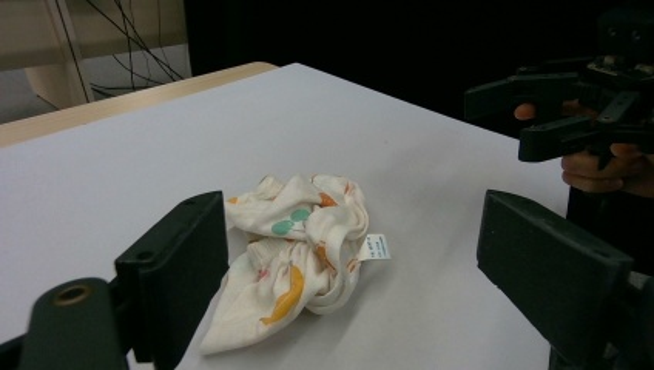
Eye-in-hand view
[request] Which is further into the scene, the cloth seen at [298, 255] or point [574, 248]? Reply in plain English.
[reply] Of the cloth seen at [298, 255] and point [574, 248], the more distant from the viewpoint is the cloth seen at [298, 255].
[request] how much further is point [107, 26] than point [101, 218] from the cam
Reply in plain English.
[reply] Depth-wise, point [107, 26] exceeds point [101, 218] by 1.105 m.
[request] Say how far the cloth seen at [298, 255] is from point [574, 248]. Reply in plain English.
[reply] Taking depth into account, the cloth seen at [298, 255] and point [574, 248] are 0.177 m apart.
[request] depth check: point [498, 142] vs point [540, 265], which is farther
Reply in plain English.
[reply] Checking point [498, 142] against point [540, 265], the farther from the camera turns out to be point [498, 142].
[request] How much distance separates the camera from point [565, 333]? Reply in plain English.
[reply] The camera sees point [565, 333] at a depth of 0.067 m.
